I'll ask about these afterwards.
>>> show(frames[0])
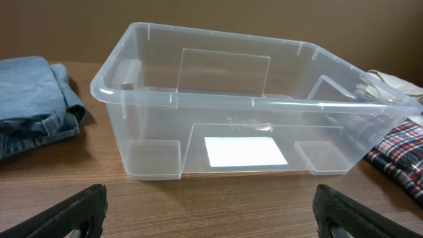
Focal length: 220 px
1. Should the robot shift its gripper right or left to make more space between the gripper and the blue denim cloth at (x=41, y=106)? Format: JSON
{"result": "right"}
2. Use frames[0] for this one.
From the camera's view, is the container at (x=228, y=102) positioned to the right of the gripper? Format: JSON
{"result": true}
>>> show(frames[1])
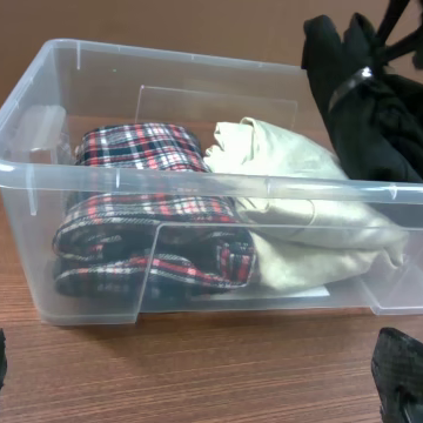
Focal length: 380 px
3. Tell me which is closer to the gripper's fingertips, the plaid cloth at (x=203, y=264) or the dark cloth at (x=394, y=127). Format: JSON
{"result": "plaid cloth"}
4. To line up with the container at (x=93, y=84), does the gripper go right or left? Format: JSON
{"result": "left"}
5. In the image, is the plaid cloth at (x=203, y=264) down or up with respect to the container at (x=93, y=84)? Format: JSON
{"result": "down"}
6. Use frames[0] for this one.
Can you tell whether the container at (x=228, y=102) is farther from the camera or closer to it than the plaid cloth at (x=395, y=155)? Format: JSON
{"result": "closer"}
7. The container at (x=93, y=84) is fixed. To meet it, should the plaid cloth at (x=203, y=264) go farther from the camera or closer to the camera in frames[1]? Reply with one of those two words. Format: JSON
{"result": "farther"}
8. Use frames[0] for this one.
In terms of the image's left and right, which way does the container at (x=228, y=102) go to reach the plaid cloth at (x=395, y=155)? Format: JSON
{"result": "right"}
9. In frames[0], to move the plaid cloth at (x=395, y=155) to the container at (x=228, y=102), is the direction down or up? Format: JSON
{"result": "up"}
